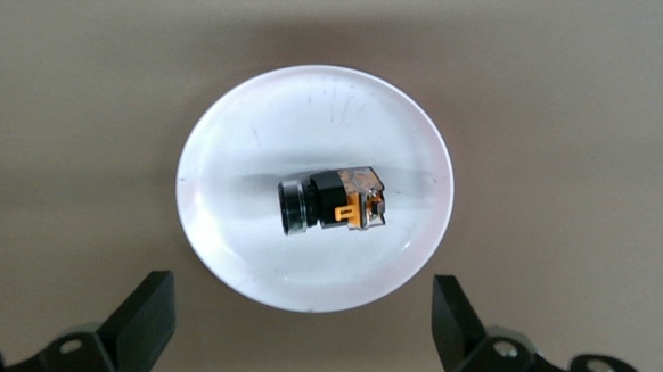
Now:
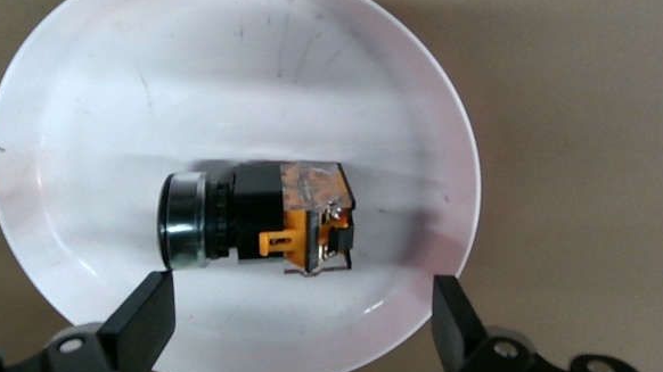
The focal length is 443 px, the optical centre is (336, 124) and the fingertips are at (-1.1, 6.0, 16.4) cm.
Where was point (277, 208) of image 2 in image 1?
[342, 194]
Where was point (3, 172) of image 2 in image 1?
[184, 191]
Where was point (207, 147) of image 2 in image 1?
[293, 165]
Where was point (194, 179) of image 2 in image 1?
[294, 184]
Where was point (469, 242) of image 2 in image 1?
[450, 203]
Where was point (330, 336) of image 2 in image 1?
[376, 269]
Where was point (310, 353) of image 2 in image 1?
[363, 283]
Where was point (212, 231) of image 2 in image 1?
[310, 211]
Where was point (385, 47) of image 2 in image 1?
[390, 100]
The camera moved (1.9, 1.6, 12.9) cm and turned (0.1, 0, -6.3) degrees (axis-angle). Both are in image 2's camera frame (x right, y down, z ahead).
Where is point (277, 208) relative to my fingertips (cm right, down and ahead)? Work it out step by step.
Same point in image 1: (342, 194)
Lens distortion: small
Corrected for the turn = (342, 194) rotated by (-0.1, 0, 6.3) degrees = (334, 195)
Disparity in x = 334 - 277 = 57 px
Pixels from centre = 334 - 336 = -2 px
Depth = (focal length * move right - pixels from centre * move ahead) / disparity = (443 * 1.9 - (-2) * 12.9) / 57 = (841.7 - (-25.8)) / 57 = 867.5 / 57 = 15.2 cm
Right of the camera = (x - centre x) * depth / focal length = (277 - 336) * 15.2 / 443 = -2.0 cm
Down from the camera = (y - centre y) * depth / focal length = (208 - 124) * 15.2 / 443 = 2.9 cm
From the fingertips = (right, down, depth) - fingertips = (-2.0, 2.9, 15.2) - (-1.1, 6.0, 16.4) = (-0.9, -3.1, -1.2) cm
Between the fingers? no
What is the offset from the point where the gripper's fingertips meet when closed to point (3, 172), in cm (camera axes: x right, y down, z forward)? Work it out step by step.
Same point in image 1: (184, 191)
Lens distortion: small
Corrected for the turn = (184, 191) rotated by (-0.1, 0, 6.3) degrees = (177, 175)
Disparity in x = 177 - 3 = 174 px
Pixels from centre = 177 - 336 = -159 px
Depth = (focal length * move right - pixels from centre * move ahead) / disparity = (443 * 1.9 - (-159) * 12.9) / 174 = (841.7 - (-2051.1)) / 174 = 2892.8 / 174 = 16.6 cm
Right of the camera ~ -12.7 cm
Down from the camera ~ 1.8 cm
From the fingertips = (right, down, depth) - fingertips = (-12.7, 1.8, 16.6) - (-1.1, 6.0, 16.4) = (-11.6, -4.2, 0.2) cm
Between the fingers? no
